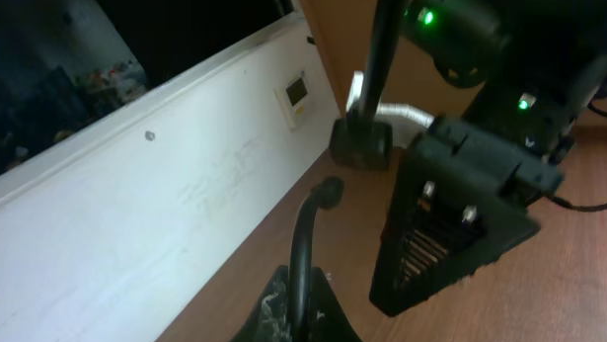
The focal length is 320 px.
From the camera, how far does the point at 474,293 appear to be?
0.48 meters

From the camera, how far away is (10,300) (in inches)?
18.10

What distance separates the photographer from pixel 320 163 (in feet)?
3.17

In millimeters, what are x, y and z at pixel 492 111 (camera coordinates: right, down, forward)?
(108, -34, 182)

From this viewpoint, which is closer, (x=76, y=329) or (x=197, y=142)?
(x=76, y=329)

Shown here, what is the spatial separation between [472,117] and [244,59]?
65.9 centimetres

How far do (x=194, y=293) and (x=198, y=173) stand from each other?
0.26 m

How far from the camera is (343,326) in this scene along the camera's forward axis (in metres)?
0.06

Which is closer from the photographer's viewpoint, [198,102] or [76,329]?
[76,329]

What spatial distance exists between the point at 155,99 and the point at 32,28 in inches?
62.74

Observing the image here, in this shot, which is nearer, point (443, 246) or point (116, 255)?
point (443, 246)

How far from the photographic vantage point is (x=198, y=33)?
3.939ft

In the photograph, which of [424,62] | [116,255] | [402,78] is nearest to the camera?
[116,255]

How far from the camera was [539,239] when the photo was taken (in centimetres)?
51.6

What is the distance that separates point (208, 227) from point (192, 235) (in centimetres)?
4.0

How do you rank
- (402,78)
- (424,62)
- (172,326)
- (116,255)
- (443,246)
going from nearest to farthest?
1. (443,246)
2. (116,255)
3. (172,326)
4. (424,62)
5. (402,78)

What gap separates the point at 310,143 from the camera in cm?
96.0

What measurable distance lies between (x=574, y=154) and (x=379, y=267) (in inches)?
27.67

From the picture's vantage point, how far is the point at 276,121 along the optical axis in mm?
849

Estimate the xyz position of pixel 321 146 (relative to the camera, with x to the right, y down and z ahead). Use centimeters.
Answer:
(5.5, -7.6, 100.4)

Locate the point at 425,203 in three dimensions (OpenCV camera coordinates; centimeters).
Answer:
(6.0, 1.6, 15.7)

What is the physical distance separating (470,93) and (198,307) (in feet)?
2.60

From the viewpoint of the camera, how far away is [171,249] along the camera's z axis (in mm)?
642
